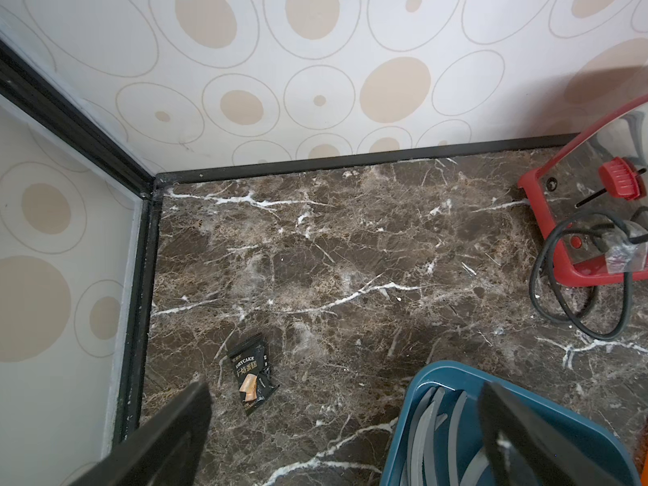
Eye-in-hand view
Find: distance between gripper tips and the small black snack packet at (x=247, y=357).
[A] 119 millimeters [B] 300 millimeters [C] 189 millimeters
B
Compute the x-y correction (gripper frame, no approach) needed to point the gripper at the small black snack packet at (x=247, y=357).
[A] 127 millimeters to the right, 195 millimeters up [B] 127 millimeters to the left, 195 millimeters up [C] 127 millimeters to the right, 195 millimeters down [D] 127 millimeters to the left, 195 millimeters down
D
